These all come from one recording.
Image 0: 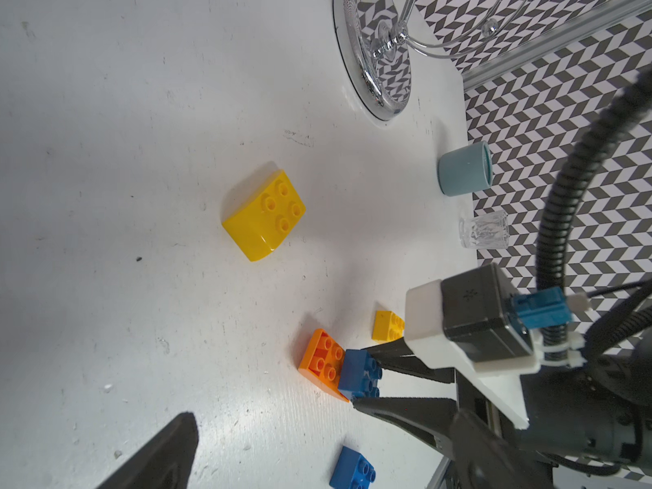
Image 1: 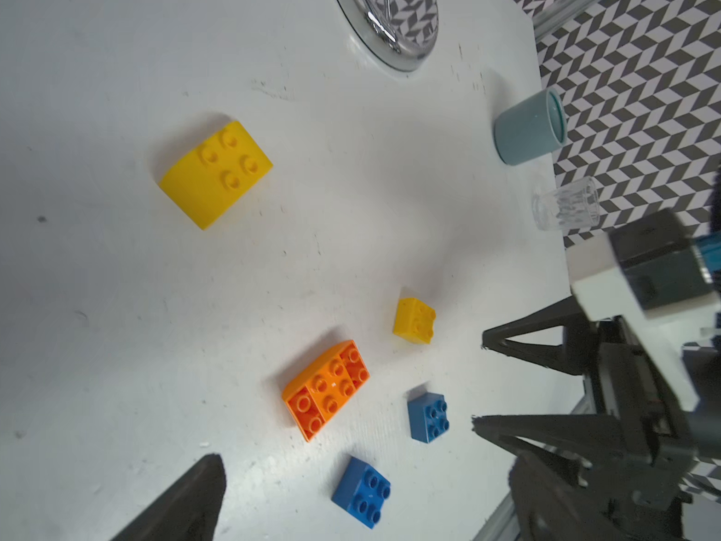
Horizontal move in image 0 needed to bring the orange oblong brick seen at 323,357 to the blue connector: right.
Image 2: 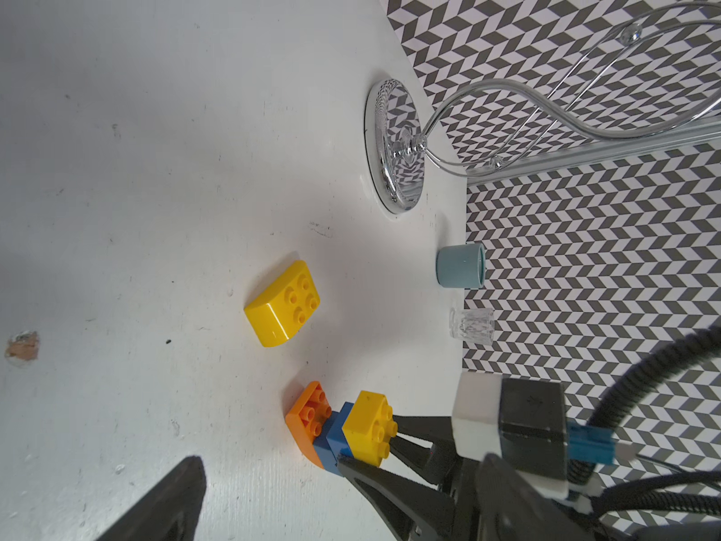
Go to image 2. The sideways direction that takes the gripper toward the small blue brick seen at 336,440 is right.
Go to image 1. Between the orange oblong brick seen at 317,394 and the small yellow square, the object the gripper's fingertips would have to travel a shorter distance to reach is the orange oblong brick.
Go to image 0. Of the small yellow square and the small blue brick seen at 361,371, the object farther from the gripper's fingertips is the small yellow square.
